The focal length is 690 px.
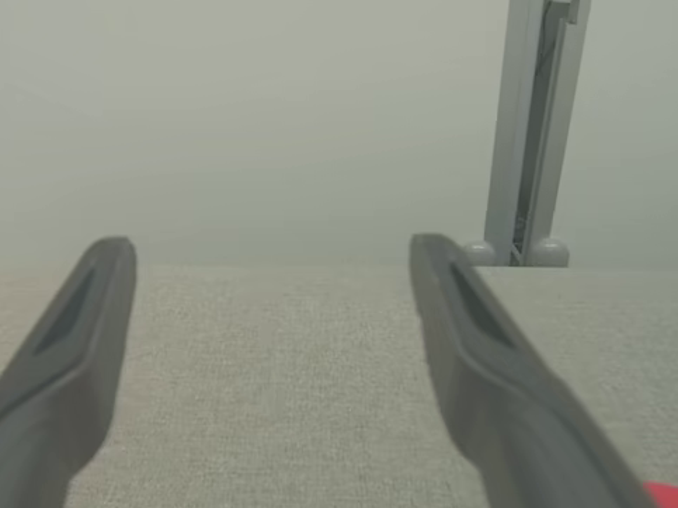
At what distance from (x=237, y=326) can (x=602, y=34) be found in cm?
47.6

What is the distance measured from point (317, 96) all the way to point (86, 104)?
24.2cm

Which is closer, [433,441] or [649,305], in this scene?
[433,441]

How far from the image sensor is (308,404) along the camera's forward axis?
324 mm

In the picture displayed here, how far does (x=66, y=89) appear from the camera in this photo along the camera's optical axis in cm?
67.8

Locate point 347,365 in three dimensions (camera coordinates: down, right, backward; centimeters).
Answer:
(5.6, 0.4, -35.1)

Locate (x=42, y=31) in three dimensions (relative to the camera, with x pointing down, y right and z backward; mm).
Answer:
(-223, -296, -650)

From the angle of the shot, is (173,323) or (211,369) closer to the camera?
(211,369)

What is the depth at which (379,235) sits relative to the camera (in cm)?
74.9

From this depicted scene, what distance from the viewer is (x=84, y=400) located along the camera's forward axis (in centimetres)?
7.6

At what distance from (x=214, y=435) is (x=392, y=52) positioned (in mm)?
457

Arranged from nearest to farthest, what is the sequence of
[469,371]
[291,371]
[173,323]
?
[469,371]
[291,371]
[173,323]

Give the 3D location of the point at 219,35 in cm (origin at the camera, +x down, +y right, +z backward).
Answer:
(-21.3, -11.6, -64.8)

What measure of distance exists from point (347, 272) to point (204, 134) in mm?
319

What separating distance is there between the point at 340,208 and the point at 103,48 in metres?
0.294

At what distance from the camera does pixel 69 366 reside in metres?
0.074

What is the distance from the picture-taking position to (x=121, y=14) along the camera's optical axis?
641mm

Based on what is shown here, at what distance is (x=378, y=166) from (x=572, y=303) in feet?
1.094

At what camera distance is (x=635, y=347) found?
36.9 cm

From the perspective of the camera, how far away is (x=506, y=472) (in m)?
0.076

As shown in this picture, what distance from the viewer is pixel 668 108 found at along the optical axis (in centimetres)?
68.3

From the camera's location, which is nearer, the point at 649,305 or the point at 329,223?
the point at 649,305

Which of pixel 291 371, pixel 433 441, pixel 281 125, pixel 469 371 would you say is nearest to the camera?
pixel 469 371
